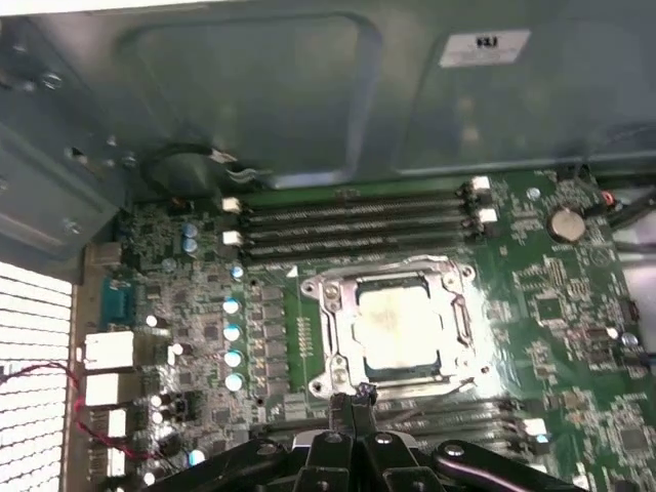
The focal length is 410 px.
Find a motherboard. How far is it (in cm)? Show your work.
Location: (465, 294)
Opposite edges: (93, 331), (638, 331)
Span in pixels = 638 - 93 = 545 px
True span ≈ 30.9 cm
Distance from the camera = focal length × true span / span in pixels = 410 × 30.9 / 545 = 23.2 cm
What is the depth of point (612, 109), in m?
0.204
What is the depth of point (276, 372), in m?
0.221
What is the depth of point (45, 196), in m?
0.157
